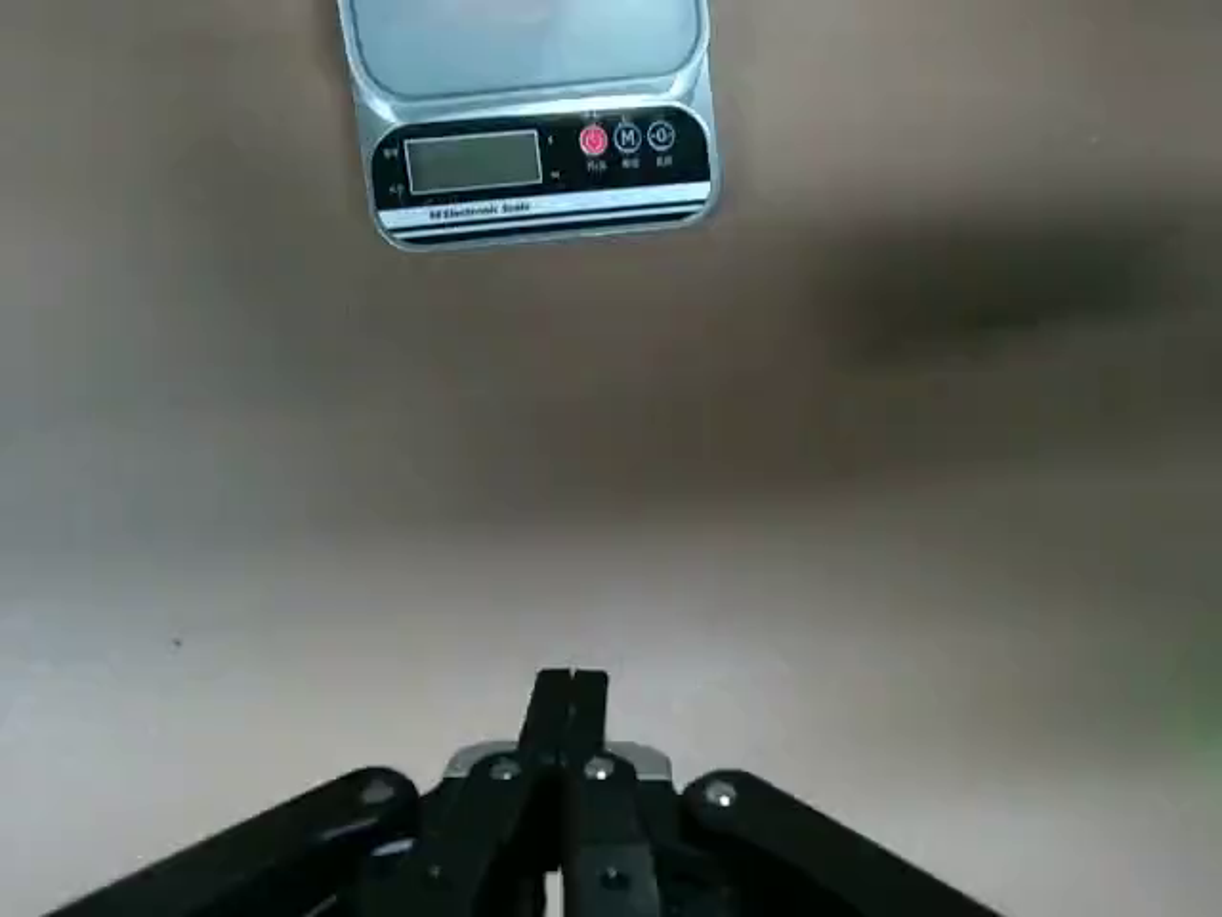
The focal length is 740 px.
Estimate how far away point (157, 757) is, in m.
0.330
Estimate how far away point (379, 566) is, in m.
0.334
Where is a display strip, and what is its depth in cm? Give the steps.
Location: (474, 163)
Opposite edges: (407, 167), (538, 157)
Size in the image = √((538 - 407)² + (167 - 157)²) = 131 px
Physical size ≈ 5.4 cm
Depth = focal length × physical size / size in the image = 740 × 5.4 / 131 = 30.5 cm
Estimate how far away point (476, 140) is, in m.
0.303
